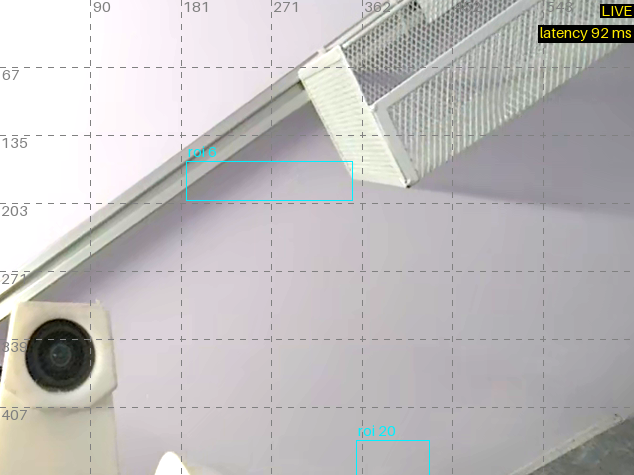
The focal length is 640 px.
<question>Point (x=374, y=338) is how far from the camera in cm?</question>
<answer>63.8 centimetres</answer>
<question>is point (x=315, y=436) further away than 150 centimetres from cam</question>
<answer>no</answer>
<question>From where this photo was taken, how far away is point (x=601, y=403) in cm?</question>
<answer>67.6 centimetres</answer>
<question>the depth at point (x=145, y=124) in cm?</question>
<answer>59.7 centimetres</answer>
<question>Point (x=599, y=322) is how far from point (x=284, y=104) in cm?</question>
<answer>34.2 centimetres</answer>
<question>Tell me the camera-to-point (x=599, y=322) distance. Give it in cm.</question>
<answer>67.6 centimetres</answer>
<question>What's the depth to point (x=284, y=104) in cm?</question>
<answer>60.2 centimetres</answer>
